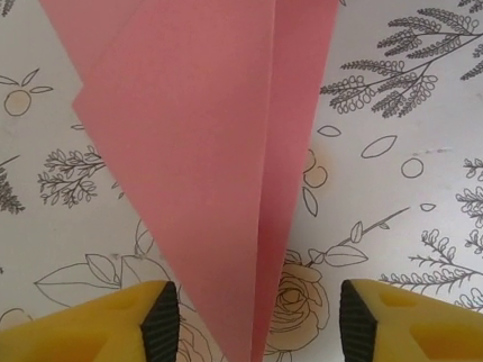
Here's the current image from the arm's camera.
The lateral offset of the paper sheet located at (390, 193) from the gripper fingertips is 1.5 in right.
